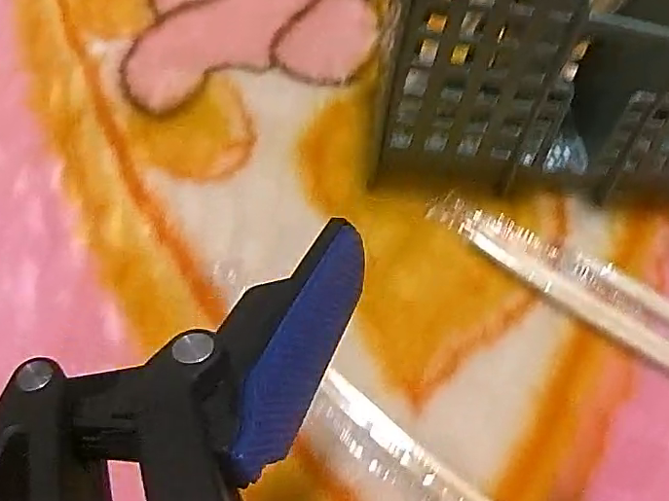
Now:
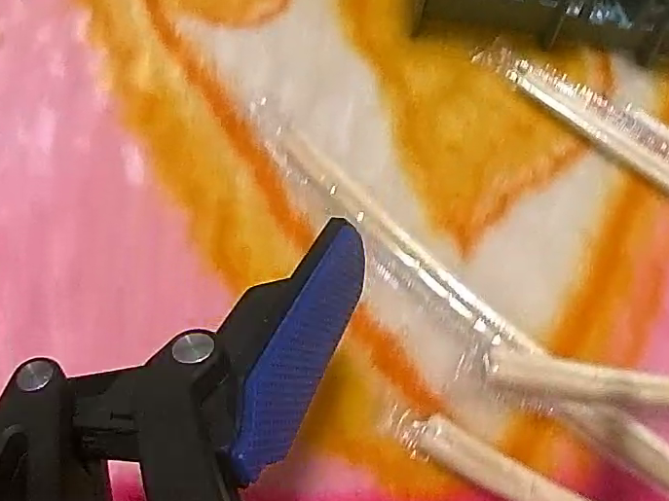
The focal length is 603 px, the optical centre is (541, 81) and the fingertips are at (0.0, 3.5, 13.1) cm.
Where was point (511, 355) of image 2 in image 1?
out of view
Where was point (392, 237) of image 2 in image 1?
[346, 399]
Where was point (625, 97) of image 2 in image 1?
[577, 245]
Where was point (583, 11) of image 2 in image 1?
[536, 159]
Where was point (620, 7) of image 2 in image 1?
[580, 141]
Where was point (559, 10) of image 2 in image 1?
[512, 160]
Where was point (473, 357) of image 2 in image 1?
out of view
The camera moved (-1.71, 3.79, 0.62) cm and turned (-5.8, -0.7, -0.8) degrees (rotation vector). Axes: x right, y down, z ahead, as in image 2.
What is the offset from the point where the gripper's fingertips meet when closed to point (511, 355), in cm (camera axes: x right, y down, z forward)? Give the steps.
In image 1: out of view, so can't triangulate
Depth by eye ≈ 16.0 cm
Right of the camera ≈ -0.9 cm
Down from the camera ≈ 7.9 cm
From the fingertips = (right, down, depth) - fingertips = (-0.9, 7.9, 16.0) - (0.0, 3.5, 13.1) = (-0.9, 4.4, 2.9) cm
Would closing now pinch that exact spot? no
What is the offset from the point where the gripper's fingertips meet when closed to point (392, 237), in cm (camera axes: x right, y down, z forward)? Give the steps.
In image 1: (346, 399)
Lens distortion: too large to triangulate
Depth by eye ≈ 17.5 cm
Right of the camera ≈ -4.5 cm
Down from the camera ≈ 4.8 cm
From the fingertips = (right, down, depth) - fingertips = (-4.5, 4.8, 17.5) - (0.0, 3.5, 13.1) = (-4.5, 1.3, 4.4) cm
Would closing now pinch that exact spot? no
